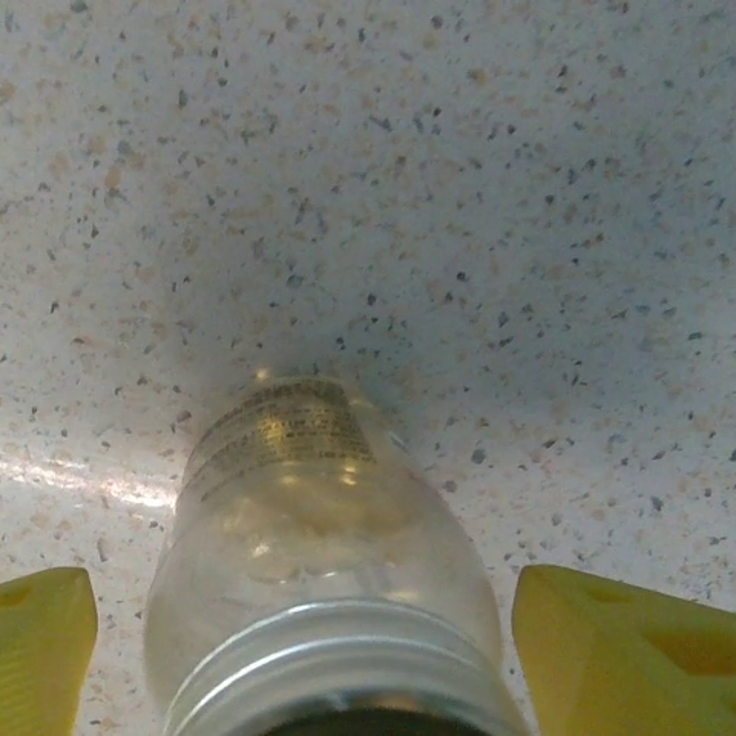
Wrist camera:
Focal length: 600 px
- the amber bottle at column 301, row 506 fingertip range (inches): 0.6
